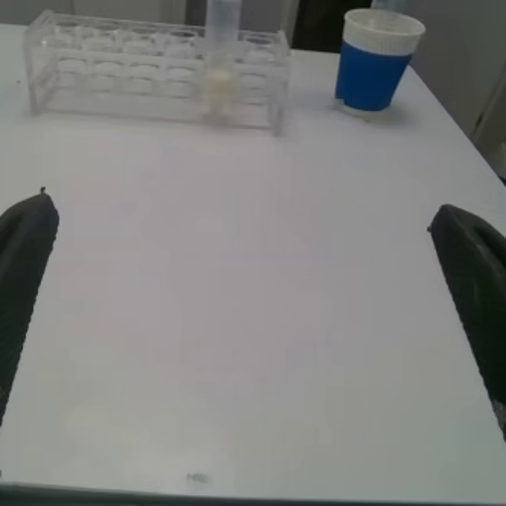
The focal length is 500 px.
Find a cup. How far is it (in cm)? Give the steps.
Position in the image: (383, 34)
Opposite edges: (373, 112), (386, 11)
Apparent span = √((386 - 373)² + (112 - 11)²) = 102 px
Actual span ≈ 9.8 cm
Distance from the camera = focal length × actual span / apparent span = 500 × 9.8 / 102 = 48.0 cm
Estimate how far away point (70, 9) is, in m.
1.33
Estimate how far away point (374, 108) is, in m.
0.51
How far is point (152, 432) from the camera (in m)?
0.24
